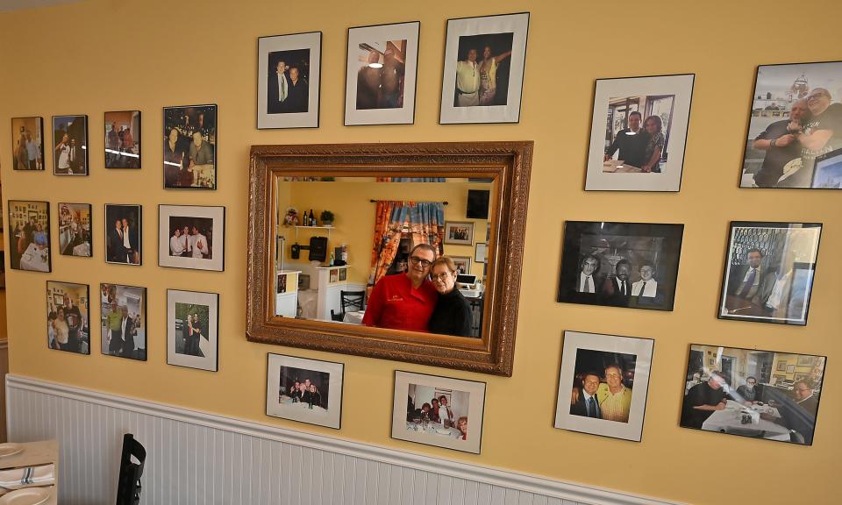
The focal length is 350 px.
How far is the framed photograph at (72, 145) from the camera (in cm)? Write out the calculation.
Opposite edges: (69, 115), (71, 175)
Real size ~ 29.0 cm
Apparent size = sqrt((71 - 69)**2 + (175 - 115)**2) = 60 px
Depth = focal length * real size / apparent size = 350 * 29.0 / 60 = 169.2 cm
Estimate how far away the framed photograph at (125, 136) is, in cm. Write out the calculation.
Opposite edges: (122, 111), (123, 168)
Real size ~ 26.7 cm
Apparent size = sqrt((123 - 122)**2 + (168 - 111)**2) = 57 px
Depth = focal length * real size / apparent size = 350 * 26.7 / 57 = 163.9 cm
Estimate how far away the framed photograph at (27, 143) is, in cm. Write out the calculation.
Opposite edges: (27, 116), (28, 170)
Real size ~ 26.8 cm
Apparent size = sqrt((28 - 27)**2 + (170 - 116)**2) = 54 px
Depth = focal length * real size / apparent size = 350 * 26.8 / 54 = 173.7 cm
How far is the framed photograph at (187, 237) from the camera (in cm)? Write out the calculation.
Opposite edges: (191, 205), (191, 269)
Real size ~ 28.8 cm
Apparent size = 269 - 205 = 64 px
Depth = focal length * real size / apparent size = 350 * 28.8 / 64 = 157.5 cm
